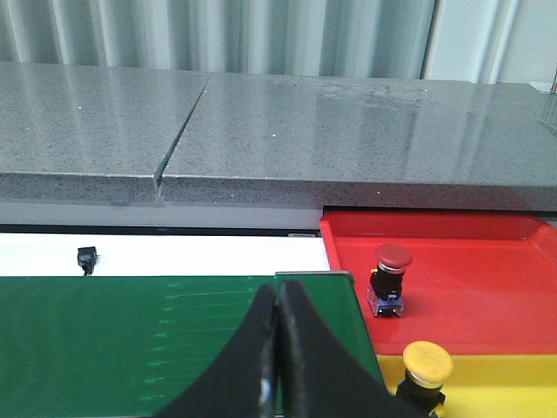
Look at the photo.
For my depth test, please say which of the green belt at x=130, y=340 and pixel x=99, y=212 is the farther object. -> pixel x=99, y=212
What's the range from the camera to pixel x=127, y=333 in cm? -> 35.5 cm
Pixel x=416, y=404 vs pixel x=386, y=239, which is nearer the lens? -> pixel x=416, y=404
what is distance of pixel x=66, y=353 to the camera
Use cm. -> 33.6 cm
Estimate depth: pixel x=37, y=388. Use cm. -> 30.8 cm
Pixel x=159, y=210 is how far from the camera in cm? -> 59.3 cm
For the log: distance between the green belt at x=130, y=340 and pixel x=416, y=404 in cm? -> 23.4 cm
